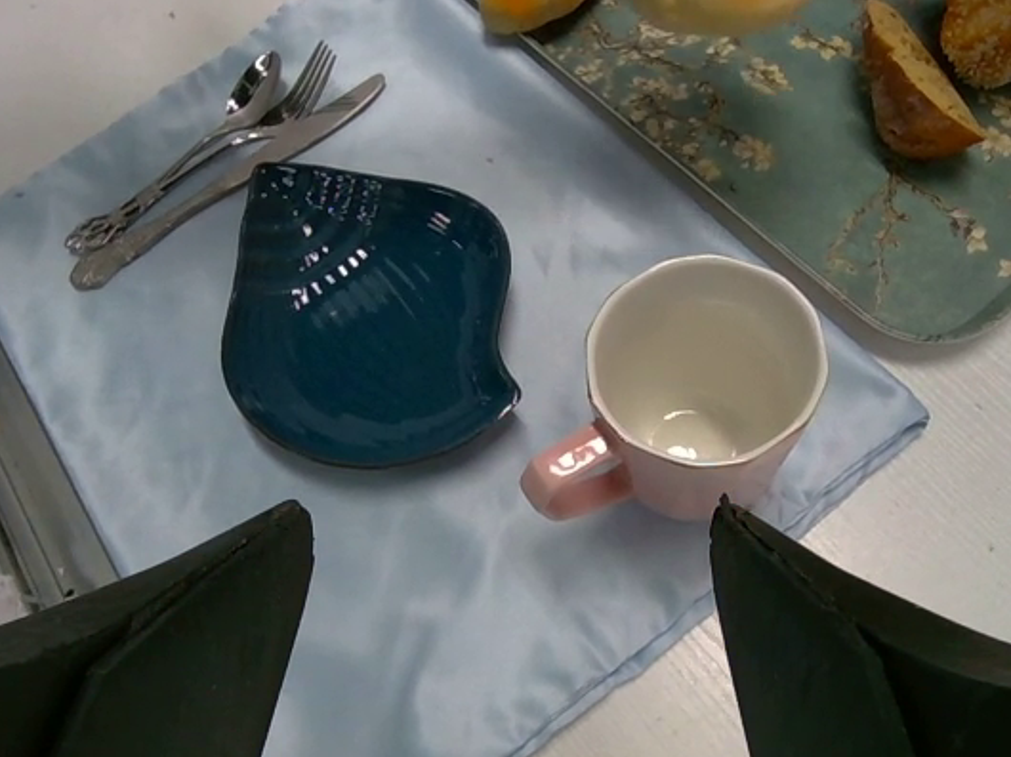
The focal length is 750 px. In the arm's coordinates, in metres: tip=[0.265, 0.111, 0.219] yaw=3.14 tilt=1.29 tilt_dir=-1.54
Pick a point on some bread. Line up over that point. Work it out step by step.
Bread: at (926, 121)
Going straight down, the gripper lands at: (578, 650)
Gap right in the picture ≈ 0.177 m
Gap up in the picture ≈ 0.243 m
Picture right, in the arm's axes = (cos(yaw), sin(yaw)) = (cos(3.14), sin(3.14)) = (-1.000, 0.002)
Picture up, in the arm's axes = (-sin(yaw), cos(yaw)) = (-0.002, -1.000)
Move = gap right * picture right + gap up * picture up = 0.177 * (-1.000, 0.002) + 0.243 * (-0.002, -1.000) = (-0.177, -0.243) m
Target = tip + move = (0.265, 0.111) + (-0.177, -0.243) = (0.088, -0.132) m
Length of the move = sqrt((-0.177)^2 + (-0.243)^2) = 0.301 m
Already lined up (within 0.02 m)? 0.301 >= 0.02, so no
